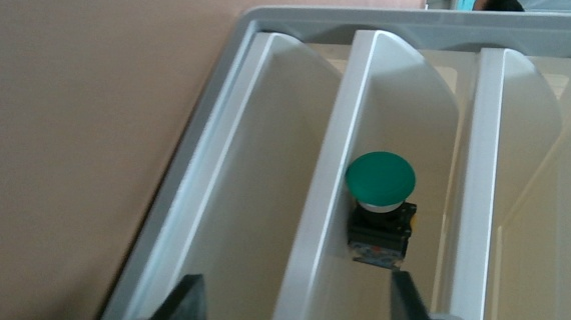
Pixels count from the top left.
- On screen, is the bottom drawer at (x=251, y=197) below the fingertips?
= no
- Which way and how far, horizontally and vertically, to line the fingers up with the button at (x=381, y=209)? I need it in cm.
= 4.2 right, 2.0 up
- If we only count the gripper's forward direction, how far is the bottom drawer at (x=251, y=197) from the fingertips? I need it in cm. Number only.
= 8.6
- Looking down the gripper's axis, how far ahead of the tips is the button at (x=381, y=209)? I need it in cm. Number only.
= 5.2
